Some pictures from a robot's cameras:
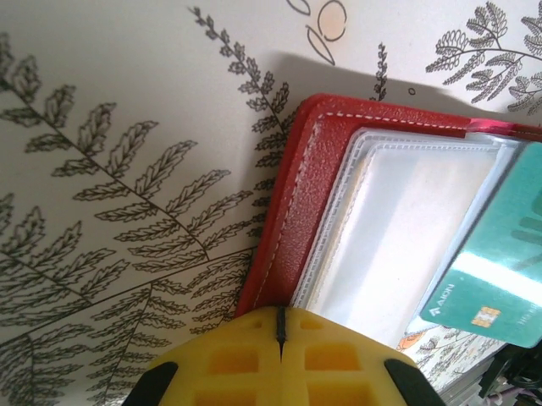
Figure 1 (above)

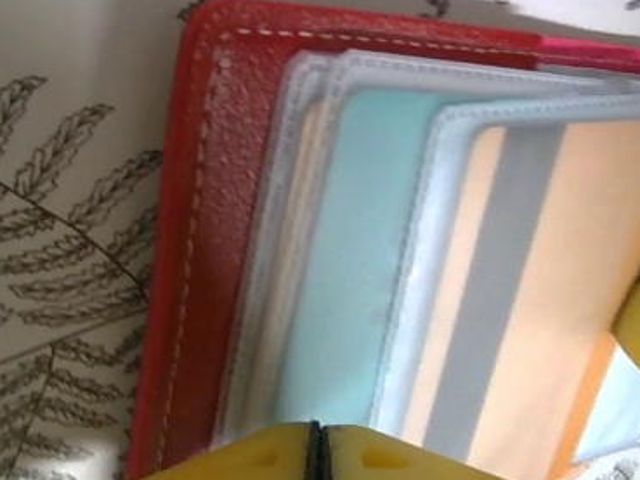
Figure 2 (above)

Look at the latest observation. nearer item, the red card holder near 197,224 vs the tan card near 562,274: The red card holder.
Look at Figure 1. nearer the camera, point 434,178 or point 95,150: Point 95,150.
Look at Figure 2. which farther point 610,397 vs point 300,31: Point 610,397.
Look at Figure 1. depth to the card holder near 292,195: 71 mm.
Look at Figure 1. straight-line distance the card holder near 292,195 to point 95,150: 38 mm.
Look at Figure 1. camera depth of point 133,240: 64 mm.
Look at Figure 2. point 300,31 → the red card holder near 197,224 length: 27 mm.
